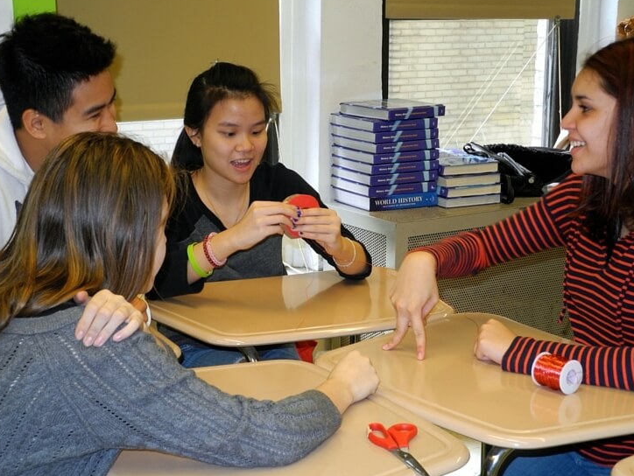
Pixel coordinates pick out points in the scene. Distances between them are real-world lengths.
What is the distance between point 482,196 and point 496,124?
787 mm

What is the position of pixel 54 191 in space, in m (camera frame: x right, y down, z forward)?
(-0.40, -0.07, 1.28)

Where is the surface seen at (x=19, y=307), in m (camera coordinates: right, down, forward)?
(-0.43, 0.10, 1.20)

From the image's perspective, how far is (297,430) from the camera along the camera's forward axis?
50.5 inches

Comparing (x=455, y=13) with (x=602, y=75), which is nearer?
(x=602, y=75)

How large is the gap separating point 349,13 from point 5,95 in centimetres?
156

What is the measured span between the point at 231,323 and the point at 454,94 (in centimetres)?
223

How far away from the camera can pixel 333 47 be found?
10.7 ft

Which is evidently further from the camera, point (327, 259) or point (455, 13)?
point (455, 13)

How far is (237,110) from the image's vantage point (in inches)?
93.6

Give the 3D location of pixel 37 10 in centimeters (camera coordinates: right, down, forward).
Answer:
(-85, -69, 255)

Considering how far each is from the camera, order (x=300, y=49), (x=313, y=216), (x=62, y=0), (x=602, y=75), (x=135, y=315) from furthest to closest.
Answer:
1. (x=300, y=49)
2. (x=62, y=0)
3. (x=313, y=216)
4. (x=602, y=75)
5. (x=135, y=315)

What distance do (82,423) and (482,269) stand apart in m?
1.17

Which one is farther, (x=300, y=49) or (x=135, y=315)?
(x=300, y=49)

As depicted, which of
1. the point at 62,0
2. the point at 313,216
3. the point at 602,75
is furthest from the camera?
the point at 62,0

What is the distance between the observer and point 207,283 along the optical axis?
7.48 ft

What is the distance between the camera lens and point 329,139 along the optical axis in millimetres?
3345

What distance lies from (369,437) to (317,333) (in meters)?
0.54

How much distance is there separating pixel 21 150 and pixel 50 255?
93 centimetres

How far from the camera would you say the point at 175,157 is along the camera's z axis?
2.57 metres

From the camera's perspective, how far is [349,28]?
3284mm

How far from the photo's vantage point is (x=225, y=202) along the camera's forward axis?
2.45 meters

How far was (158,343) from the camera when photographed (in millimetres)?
1261
